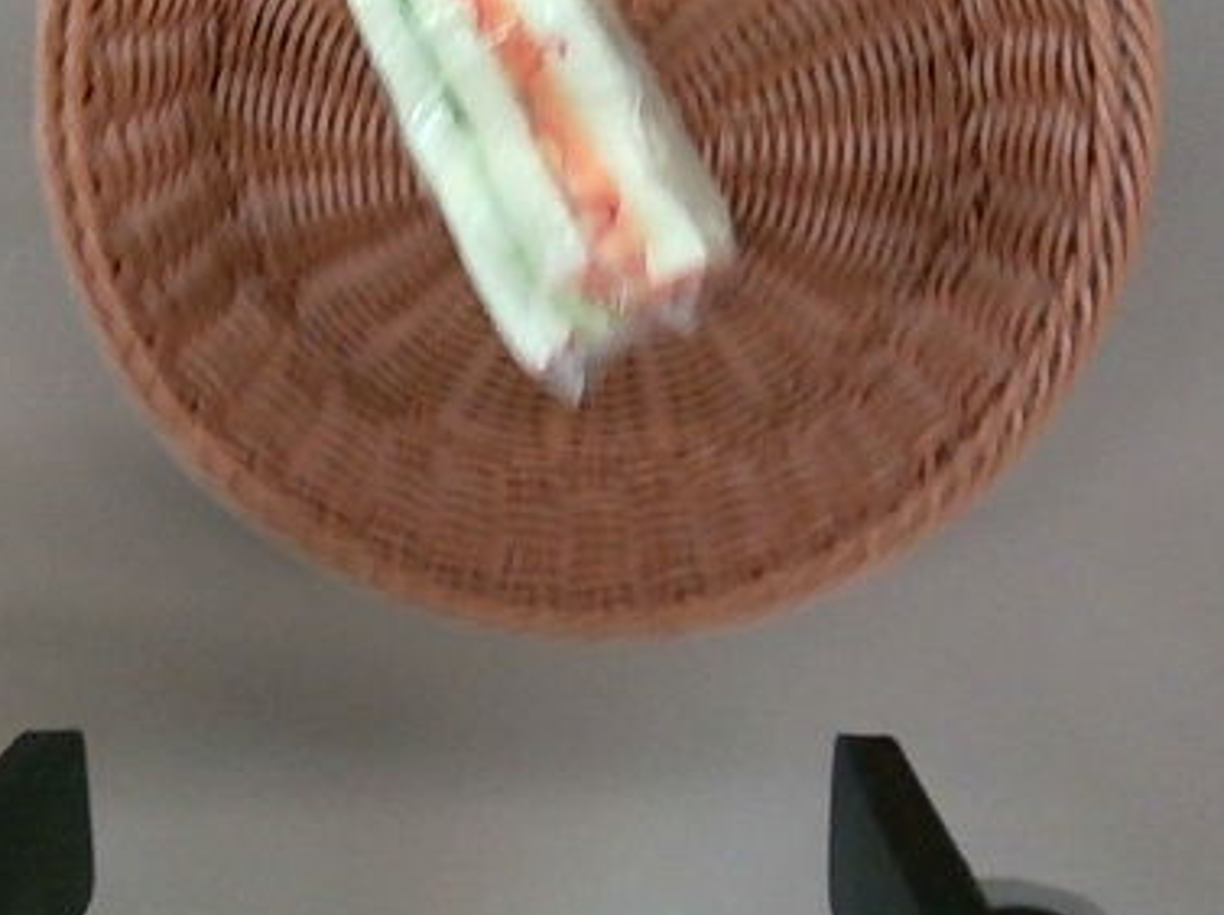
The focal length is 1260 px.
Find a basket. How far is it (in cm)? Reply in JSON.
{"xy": [946, 365], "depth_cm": 37.1}
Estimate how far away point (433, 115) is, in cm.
28.8
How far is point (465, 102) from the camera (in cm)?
28.5
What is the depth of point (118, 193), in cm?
34.8
